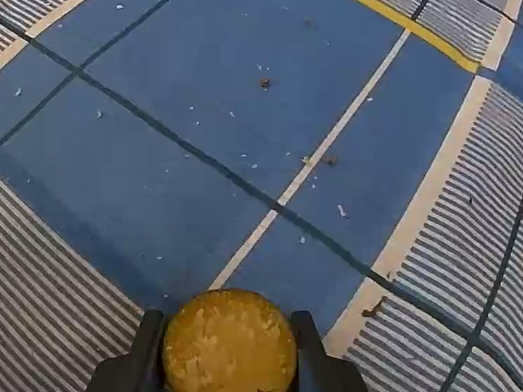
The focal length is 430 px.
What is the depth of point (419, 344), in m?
0.12
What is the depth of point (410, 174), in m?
0.14
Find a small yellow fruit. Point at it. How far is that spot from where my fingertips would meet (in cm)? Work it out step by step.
Where the fingertips would meet: at (229, 327), depth ≈ 12.9 cm
Small yellow fruit: at (228, 344), depth ≈ 10.0 cm
Forward = object depth - fingertip depth = 10.0 - 12.9 = -2.9 cm
Right of the fingertips ≈ 0.0 cm
Down from the fingertips ≈ -0.4 cm
Distance = √(forward² + right² + down²) = √((-2.9)² + 0.0² + (-0.4)²) = 2.9 cm
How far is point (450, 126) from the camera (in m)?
0.15
